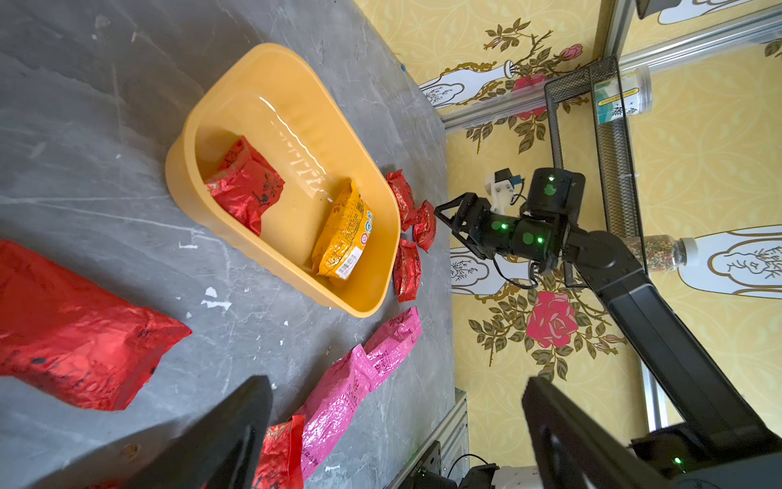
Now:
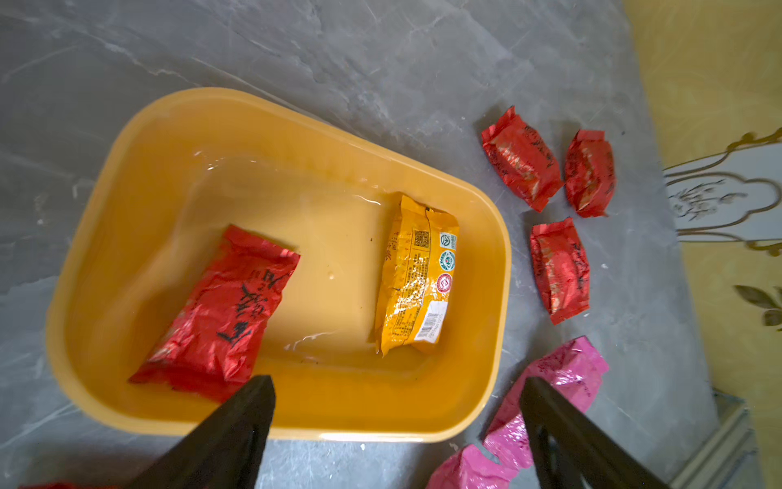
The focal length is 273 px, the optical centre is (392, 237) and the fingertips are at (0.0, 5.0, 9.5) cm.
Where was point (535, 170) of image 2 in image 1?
[407, 206]
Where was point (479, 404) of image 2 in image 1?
[375, 307]
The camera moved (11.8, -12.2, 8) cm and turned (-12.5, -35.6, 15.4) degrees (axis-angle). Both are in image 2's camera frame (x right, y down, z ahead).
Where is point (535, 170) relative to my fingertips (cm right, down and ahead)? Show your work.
Match in image 1: (407, 206)
Lens distortion: small
Corrected for the turn = (407, 206) rotated by (12.5, 35.6, -15.4) degrees = (593, 92)
Shift in y = 92 - 170 = -78 px
Pixels from centre = 92 - 237 = -145 px
Depth = (focal length × move down - pixels from centre × move ahead) / shift = (273 × (-12.2) - (-145) × 8) / (-78) = (-3330.6 - (-1160)) / (-78) = -2170.6 / (-78) = 27.8 cm
Right of the camera ≈ 14.5 cm
Down from the camera ≈ -6.4 cm
Offset = (right, down, depth) - fingertips = (14.5, -6.4, 27.8) - (0.0, 5.0, 9.5) = (14.5, -11.4, 18.3) cm
Would the fingertips close on that exact spot? no
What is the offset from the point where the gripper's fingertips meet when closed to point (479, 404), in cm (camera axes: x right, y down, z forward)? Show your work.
Match in image 1: (375, 307)
Lens distortion: small
Corrected for the turn = (375, 307) rotated by (12.5, 35.6, -15.4) degrees = (574, 228)
Shift in y = 228 - 404 = -176 px
Pixels from centre = 228 - 237 = -9 px
Depth = (focal length × move down - pixels from centre × move ahead) / shift = (273 × (-12.2) - (-9) × 8) / (-176) = (-3330.6 - (-72)) / (-176) = -3258.6 / (-176) = 18.5 cm
Right of the camera ≈ 5.9 cm
Down from the camera ≈ 10.6 cm
Offset = (right, down, depth) - fingertips = (5.9, 10.6, 18.5) - (0.0, 5.0, 9.5) = (5.9, 5.6, 9.0) cm
Would the fingertips close on that exact spot? no
